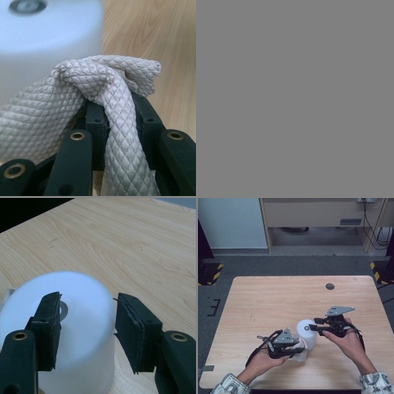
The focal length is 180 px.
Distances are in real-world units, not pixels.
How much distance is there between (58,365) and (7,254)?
1.204 feet

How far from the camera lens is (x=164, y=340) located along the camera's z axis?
0.071 metres

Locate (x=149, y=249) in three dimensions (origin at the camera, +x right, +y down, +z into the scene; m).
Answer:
(0.095, -0.087, 0.346)

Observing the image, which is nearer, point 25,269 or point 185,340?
point 185,340

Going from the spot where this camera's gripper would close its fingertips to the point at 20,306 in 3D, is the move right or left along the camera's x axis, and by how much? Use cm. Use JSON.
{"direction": "left", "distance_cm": 3.9}

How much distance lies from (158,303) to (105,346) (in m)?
0.192

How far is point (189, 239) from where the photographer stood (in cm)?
35.4

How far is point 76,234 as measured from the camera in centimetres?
40.2

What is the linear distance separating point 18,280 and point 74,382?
0.899ft

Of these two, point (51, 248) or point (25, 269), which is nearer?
point (25, 269)

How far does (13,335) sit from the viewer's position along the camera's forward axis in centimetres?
6.3

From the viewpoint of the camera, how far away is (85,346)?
0.279 feet

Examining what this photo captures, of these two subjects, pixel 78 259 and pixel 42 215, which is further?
pixel 42 215

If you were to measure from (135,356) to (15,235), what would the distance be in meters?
0.445

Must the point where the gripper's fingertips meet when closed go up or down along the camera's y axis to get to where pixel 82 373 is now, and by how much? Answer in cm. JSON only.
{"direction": "down", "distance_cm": 3.2}

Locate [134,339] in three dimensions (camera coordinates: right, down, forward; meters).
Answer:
(0.015, 0.019, 0.080)

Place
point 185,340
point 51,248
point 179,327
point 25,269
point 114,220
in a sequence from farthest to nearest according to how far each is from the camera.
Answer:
point 114,220 → point 51,248 → point 25,269 → point 179,327 → point 185,340

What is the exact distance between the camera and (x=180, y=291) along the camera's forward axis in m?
0.276

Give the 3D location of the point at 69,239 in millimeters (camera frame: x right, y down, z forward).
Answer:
(-63, -127, 391)

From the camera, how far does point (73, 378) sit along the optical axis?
0.290ft

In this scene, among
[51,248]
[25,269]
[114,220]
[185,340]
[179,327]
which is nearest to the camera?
[185,340]

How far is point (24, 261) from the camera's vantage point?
35.2 centimetres

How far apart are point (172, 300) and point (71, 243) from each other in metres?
0.231

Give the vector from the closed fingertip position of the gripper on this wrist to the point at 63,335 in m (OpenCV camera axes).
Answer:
(-0.010, 0.014, -0.025)

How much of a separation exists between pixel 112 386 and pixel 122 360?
0.106ft

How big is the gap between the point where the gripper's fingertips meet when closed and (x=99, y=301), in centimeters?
1.5

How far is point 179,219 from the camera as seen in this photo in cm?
40.3
